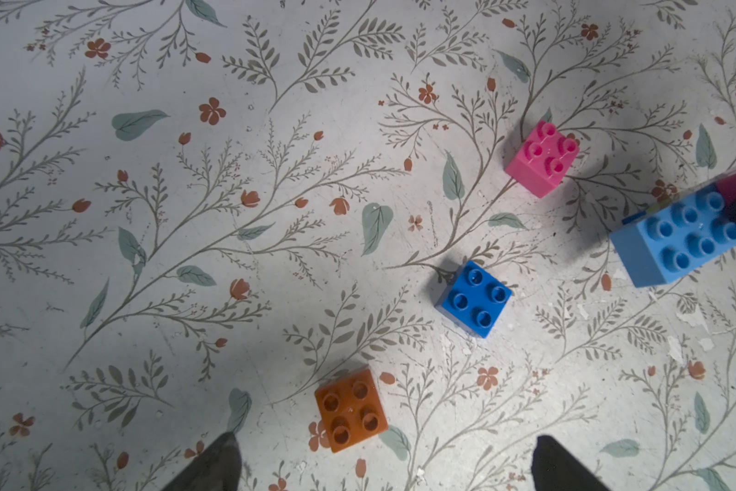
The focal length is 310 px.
To find the pink end brick at x=538, y=167 in the image after spotting the orange brick at x=354, y=420, should I look right or left? Format: JSON
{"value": "right"}
Would a gripper moving from the orange brick at x=354, y=420 to the pink end brick at x=538, y=167 need to go leftward in the frame? Format: JSON
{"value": "no"}
